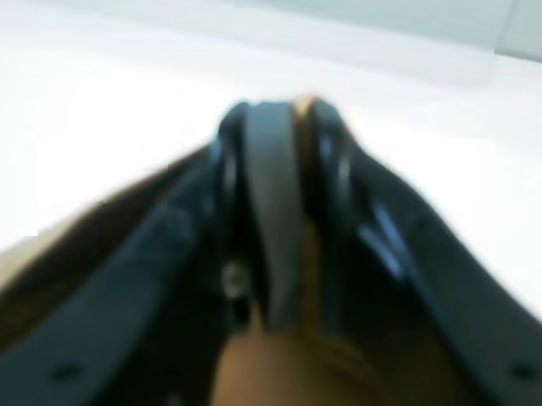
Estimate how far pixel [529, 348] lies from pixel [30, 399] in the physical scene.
About 0.051 m.

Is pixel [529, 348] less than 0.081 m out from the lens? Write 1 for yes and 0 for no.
1

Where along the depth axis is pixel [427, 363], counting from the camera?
About 0.068 m.

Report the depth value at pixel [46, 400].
About 0.055 m.

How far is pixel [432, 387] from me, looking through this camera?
About 0.067 m.

